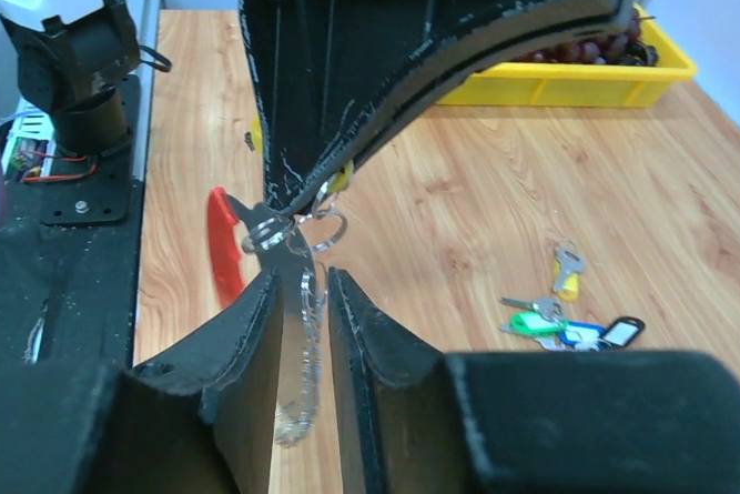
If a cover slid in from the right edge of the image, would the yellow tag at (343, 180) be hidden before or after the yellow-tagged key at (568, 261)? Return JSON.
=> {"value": "after"}
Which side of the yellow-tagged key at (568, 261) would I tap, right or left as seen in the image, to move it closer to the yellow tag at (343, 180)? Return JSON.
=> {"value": "right"}
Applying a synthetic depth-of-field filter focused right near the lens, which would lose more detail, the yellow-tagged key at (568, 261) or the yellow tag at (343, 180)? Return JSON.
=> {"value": "the yellow-tagged key"}
